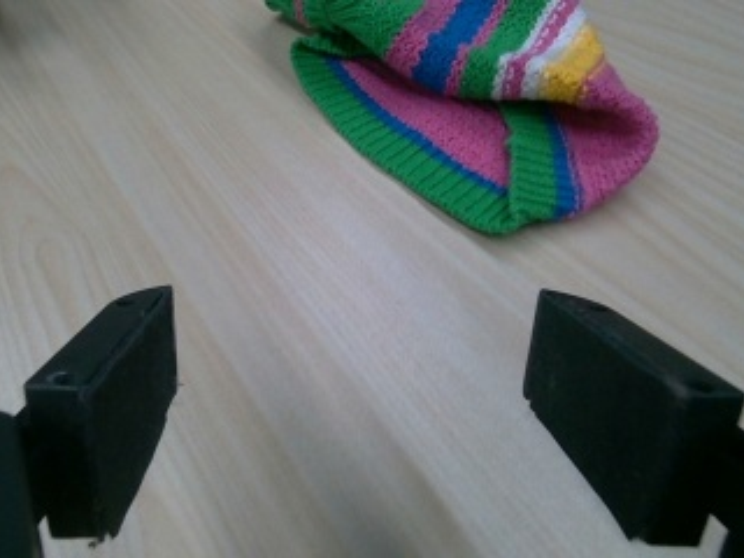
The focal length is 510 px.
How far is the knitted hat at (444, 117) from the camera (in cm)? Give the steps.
Actual span: about 12.3 cm
Edge pixels: (328, 117), (654, 117)
Span in pixels = 654 - 328 = 326 px
Depth = focal length * actual span / span in pixels = 510 * 12.3 / 326 = 19.2 cm
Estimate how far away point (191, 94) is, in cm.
23.9
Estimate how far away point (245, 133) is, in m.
0.22
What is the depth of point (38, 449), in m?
0.06
